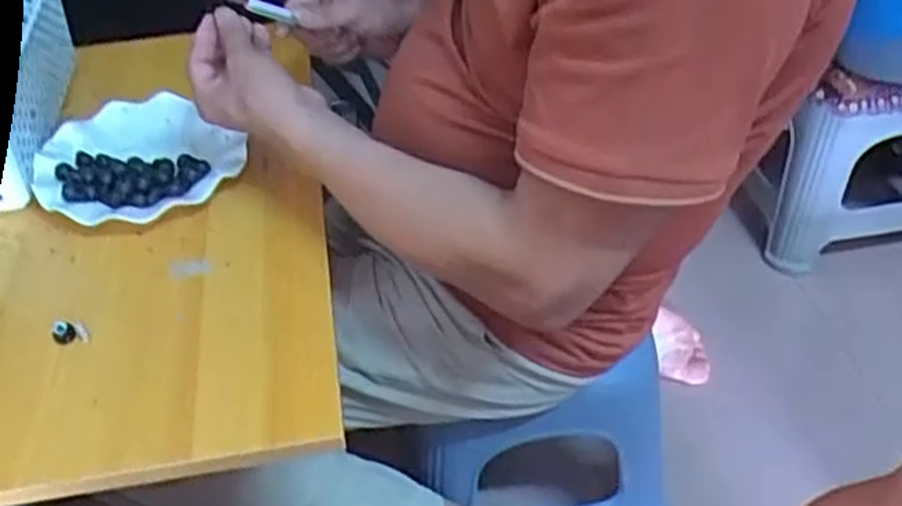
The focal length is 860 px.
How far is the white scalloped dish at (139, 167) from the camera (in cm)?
75.9
